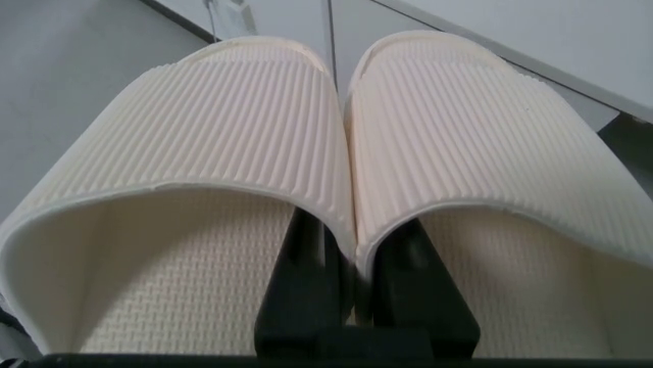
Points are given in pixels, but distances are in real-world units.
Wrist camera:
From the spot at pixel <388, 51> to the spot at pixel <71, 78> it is 73 inches.
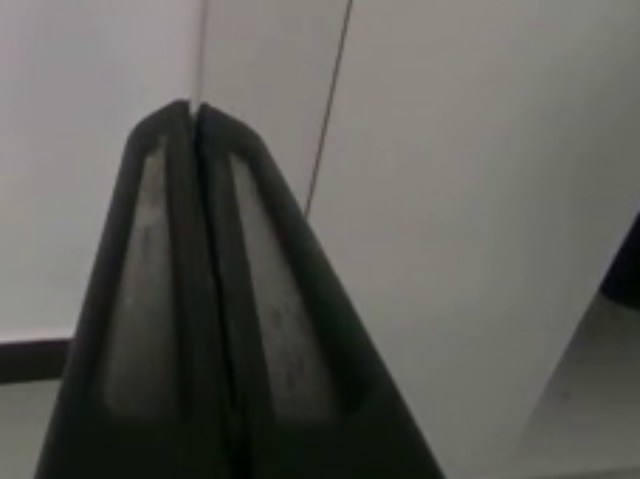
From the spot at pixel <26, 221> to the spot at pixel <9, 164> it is 4 inches.
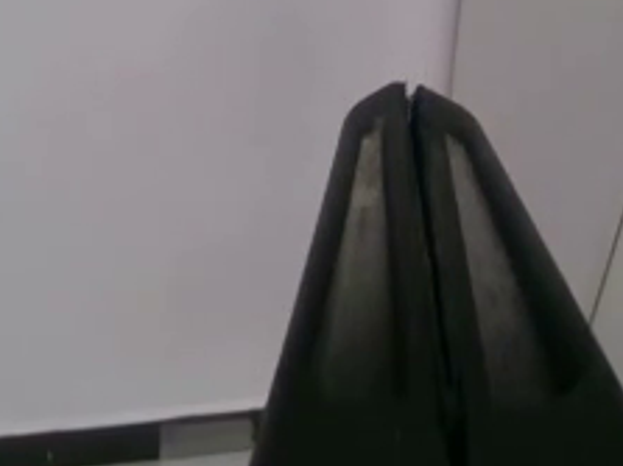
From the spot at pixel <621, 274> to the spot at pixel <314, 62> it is 14 inches.
